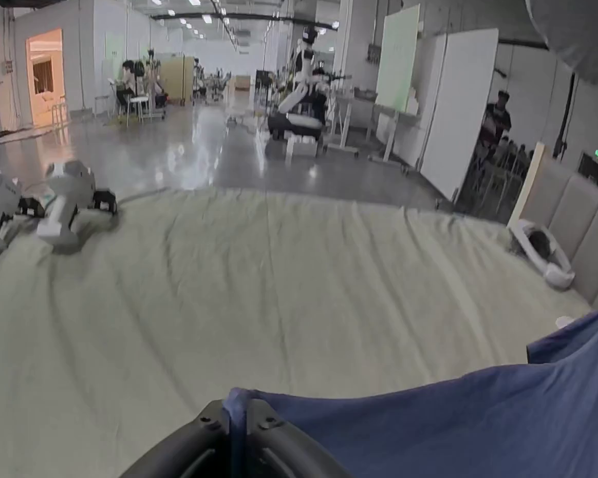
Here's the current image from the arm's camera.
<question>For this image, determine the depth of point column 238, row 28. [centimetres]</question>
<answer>545.1 cm</answer>
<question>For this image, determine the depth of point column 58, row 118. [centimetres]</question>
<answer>454.6 cm</answer>
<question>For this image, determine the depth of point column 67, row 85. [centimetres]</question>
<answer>437.6 cm</answer>
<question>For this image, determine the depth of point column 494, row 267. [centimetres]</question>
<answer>75.2 cm</answer>
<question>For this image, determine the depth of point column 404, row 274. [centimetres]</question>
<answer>61.9 cm</answer>
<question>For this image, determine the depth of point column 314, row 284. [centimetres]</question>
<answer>53.3 cm</answer>
